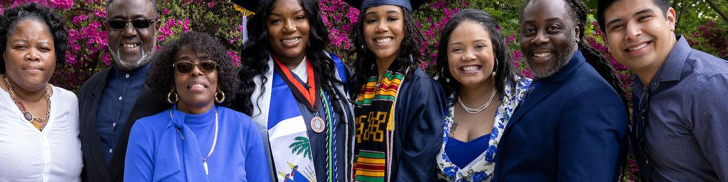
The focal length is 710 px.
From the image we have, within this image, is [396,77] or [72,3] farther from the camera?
[72,3]

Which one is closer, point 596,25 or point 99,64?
point 99,64

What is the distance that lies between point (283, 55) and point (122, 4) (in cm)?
85

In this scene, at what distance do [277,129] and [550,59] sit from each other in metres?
1.26

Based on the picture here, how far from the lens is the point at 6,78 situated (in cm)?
313

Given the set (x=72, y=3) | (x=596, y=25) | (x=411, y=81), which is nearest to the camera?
(x=411, y=81)

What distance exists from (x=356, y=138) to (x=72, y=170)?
132 cm

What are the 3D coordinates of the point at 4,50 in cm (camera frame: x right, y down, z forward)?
(-168, -19, 315)

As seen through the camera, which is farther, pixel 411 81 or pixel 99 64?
pixel 99 64

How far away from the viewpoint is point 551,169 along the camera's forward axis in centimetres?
282

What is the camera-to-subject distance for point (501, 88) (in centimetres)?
318

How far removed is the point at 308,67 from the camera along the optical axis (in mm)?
3601

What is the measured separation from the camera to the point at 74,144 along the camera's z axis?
315 centimetres

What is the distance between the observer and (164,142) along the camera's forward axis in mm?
2828

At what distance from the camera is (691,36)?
8.74 metres

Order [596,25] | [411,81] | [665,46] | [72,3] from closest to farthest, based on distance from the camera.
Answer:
[665,46] < [411,81] < [72,3] < [596,25]

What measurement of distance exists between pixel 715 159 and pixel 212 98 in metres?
1.87

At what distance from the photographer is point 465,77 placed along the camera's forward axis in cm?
311

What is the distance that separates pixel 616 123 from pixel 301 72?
1505mm

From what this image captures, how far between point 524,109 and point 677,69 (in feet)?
1.81

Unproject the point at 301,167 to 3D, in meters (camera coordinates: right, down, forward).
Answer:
(-0.30, 0.36, 3.32)

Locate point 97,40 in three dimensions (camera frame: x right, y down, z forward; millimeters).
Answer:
(-1740, -333, 4484)

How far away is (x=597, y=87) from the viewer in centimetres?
275
